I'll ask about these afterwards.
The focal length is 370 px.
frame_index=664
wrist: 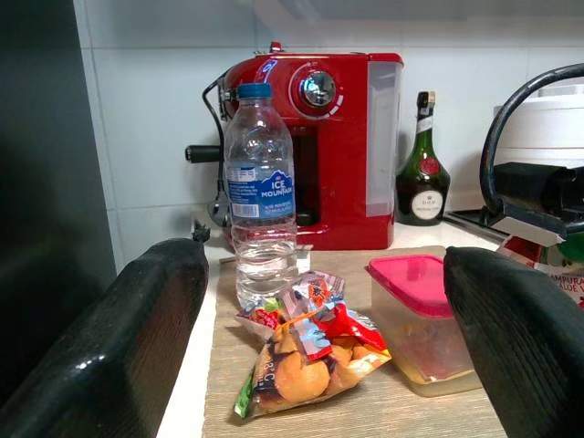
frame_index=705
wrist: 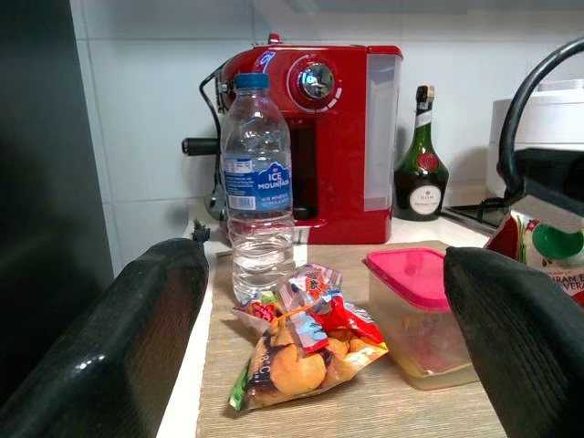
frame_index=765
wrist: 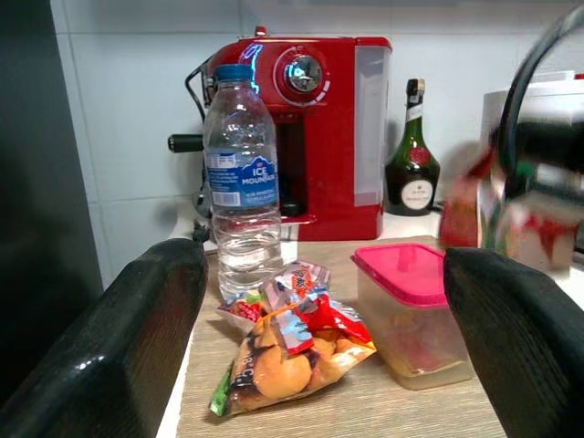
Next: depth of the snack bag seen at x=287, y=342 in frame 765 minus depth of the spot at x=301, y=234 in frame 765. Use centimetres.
-30.1 centimeters.
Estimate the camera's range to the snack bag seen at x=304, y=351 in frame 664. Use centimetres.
23.2 centimeters.
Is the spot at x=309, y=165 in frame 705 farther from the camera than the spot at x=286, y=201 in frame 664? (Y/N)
Y.
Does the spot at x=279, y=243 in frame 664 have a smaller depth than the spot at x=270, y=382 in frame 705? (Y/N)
N.
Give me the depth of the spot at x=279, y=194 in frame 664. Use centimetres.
32.1 centimeters.
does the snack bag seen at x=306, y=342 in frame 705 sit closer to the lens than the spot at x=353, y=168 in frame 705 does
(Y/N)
Y.
